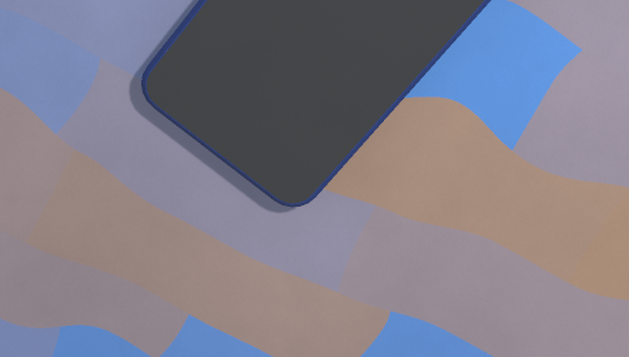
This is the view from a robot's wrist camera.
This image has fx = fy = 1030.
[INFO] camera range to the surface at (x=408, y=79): 12.9 inches.
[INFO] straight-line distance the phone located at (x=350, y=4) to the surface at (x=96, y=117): 3.7 inches.
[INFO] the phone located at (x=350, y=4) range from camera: 12.6 inches.
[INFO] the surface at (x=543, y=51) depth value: 13.1 inches.
